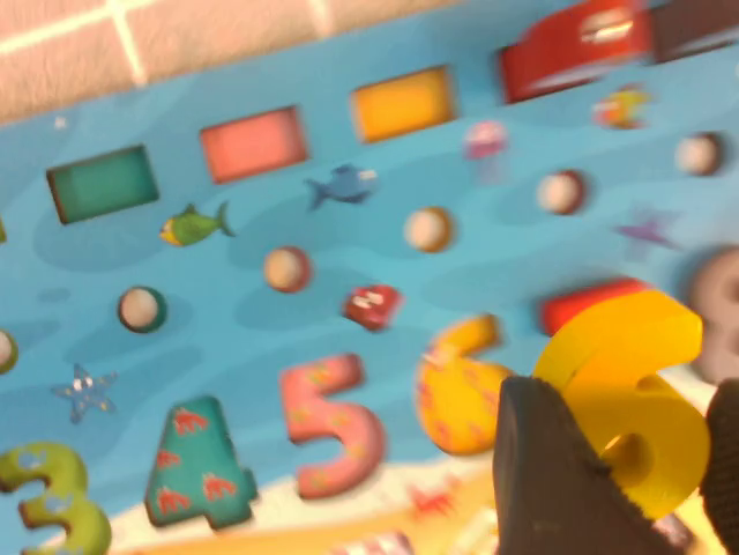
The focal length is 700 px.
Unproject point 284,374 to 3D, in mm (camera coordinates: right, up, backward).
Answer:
(-24, -25, -194)

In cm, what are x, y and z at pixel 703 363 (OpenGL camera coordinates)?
(9.3, -2.2, -20.0)

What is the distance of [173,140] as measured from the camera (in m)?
0.19

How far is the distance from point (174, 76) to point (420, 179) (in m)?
0.07

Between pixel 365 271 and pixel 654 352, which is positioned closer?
pixel 654 352

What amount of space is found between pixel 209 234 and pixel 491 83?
0.09 meters

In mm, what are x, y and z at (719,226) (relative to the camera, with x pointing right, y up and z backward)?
(97, 16, -197)

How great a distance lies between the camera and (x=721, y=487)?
11.3cm

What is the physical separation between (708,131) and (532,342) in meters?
0.08

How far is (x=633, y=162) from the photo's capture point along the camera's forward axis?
0.639 feet

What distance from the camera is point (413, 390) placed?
196mm

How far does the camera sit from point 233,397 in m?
0.19

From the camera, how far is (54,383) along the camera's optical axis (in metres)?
0.19

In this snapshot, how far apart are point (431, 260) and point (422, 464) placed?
5.7 centimetres

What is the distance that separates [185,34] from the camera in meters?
0.19

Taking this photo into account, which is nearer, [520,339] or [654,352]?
[654,352]

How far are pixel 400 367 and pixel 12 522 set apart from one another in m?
0.12

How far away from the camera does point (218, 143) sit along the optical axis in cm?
18.9

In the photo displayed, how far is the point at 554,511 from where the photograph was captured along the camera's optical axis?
0.07m

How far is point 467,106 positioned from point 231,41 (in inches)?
2.64
